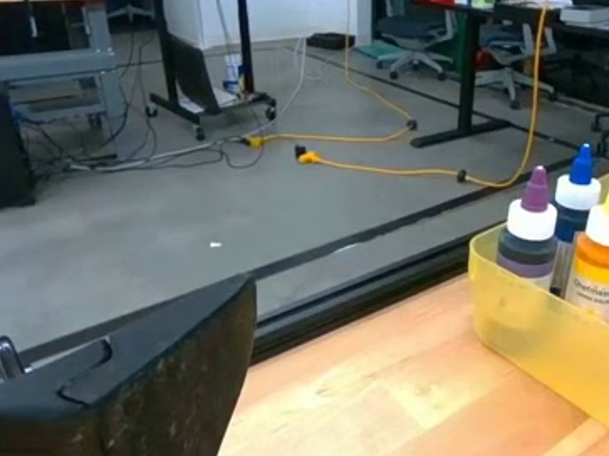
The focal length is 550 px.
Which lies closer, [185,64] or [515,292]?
[515,292]

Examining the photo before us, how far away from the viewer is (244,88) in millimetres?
3151

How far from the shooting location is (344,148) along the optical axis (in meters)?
2.904

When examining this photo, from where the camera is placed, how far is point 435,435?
286 mm

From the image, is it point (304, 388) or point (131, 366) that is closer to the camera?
point (131, 366)

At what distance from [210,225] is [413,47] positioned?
247.9 centimetres

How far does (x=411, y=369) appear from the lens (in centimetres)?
33.0

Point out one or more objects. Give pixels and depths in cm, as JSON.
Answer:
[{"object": "bin", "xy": [564, 349], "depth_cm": 28.2}]

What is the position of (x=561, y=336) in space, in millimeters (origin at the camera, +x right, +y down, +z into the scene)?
(140, 59, 280)

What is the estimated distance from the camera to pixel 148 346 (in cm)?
7.8

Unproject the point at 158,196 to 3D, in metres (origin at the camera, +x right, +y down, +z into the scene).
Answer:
(-0.631, -0.141, 2.533)

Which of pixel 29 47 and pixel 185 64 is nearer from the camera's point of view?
pixel 29 47

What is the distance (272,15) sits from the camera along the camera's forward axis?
14.451 feet

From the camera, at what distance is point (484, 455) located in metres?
0.272

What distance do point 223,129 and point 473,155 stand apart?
1440 mm

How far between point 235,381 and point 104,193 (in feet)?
8.625

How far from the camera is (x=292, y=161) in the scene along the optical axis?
279.9 cm

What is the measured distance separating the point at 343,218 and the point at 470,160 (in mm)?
854
